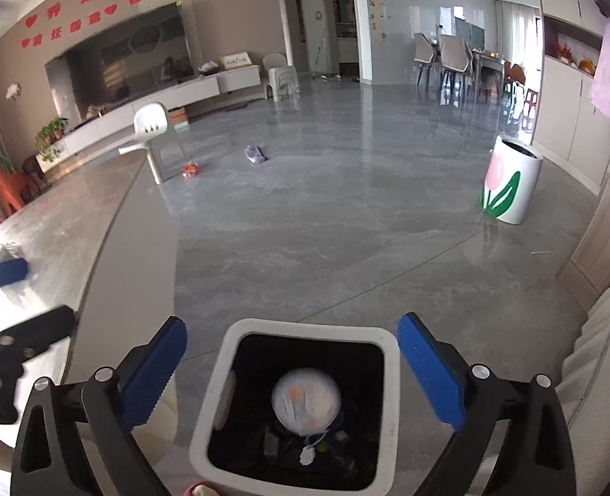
From the viewpoint of this photo, point (278, 166) is 49.7 inches away.
From the viewpoint of this photo, point (197, 314) is 25.9 inches away.
From the viewpoint of this photo, point (282, 187) is 43.3 inches away.
From the viewpoint of this photo, point (257, 360) is 13.6 inches away.
